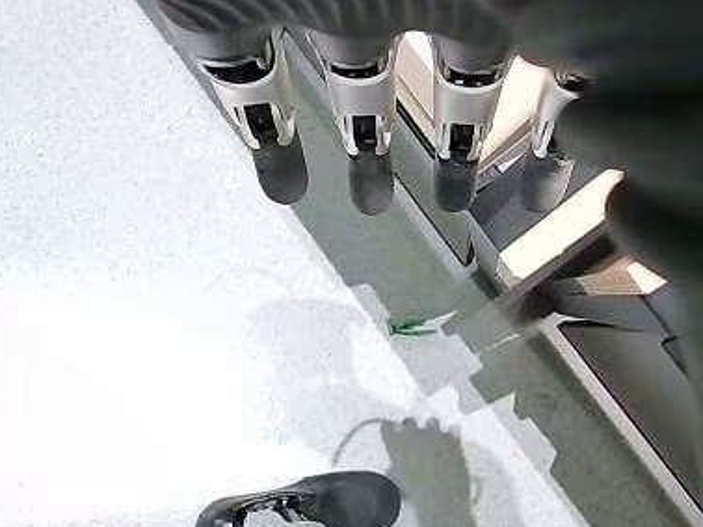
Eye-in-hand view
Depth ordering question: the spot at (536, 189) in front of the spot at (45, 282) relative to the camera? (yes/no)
yes
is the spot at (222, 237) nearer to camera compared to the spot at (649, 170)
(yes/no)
no
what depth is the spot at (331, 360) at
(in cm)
64.3 cm
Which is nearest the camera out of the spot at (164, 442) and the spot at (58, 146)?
the spot at (164, 442)
